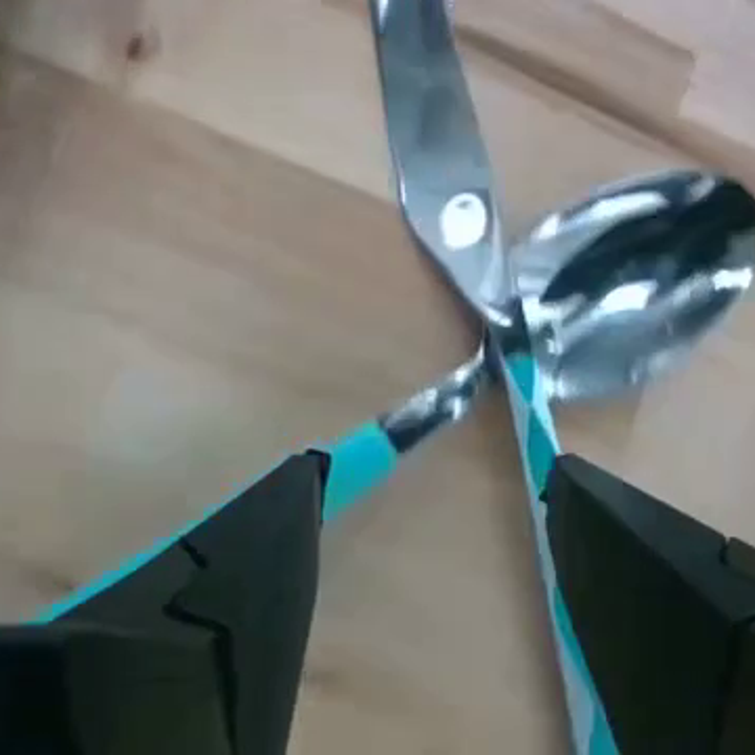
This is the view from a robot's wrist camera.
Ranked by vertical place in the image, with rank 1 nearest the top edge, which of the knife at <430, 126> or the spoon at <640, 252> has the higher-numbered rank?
the spoon
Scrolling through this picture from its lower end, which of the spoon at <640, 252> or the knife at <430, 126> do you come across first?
the spoon
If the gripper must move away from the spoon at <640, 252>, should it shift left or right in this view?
left
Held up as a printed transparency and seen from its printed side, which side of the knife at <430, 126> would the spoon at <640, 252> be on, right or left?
right
